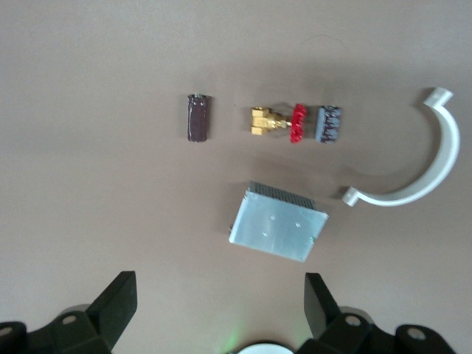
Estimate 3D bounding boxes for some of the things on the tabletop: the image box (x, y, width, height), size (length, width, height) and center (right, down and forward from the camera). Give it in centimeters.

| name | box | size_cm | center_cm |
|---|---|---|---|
| black cylindrical capacitor | [187, 94, 22, 48] | [6.1, 2.6, 2.6] | [-5.2, -8.3, 40.2] |
| brass valve | [251, 107, 40, 28] | [5.2, 3.4, 2.9] | [4.8, -7.9, 39.7] |
| white curved handle | [343, 88, 117, 118] | [19.3, 9.8, 2.7] | [25.5, -2.0, 41.4] |
| silver metal box | [229, 181, 99, 81] | [13.0, 10.1, 3.8] | [6.5, 6.9, 45.9] |

